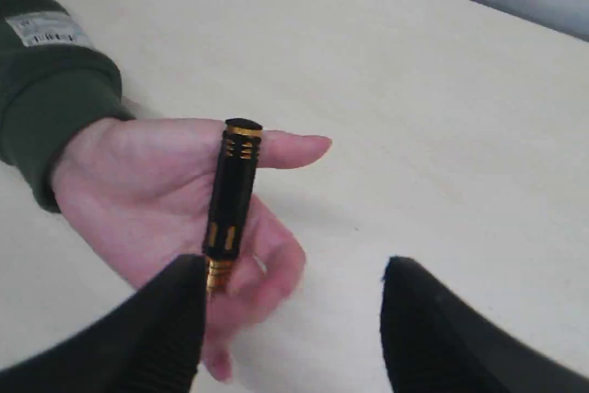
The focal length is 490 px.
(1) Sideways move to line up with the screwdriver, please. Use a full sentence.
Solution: The sideways correction needed to align the end effector with the screwdriver is 1.0 in to the left.
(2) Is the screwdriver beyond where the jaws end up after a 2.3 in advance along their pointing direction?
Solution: Yes.
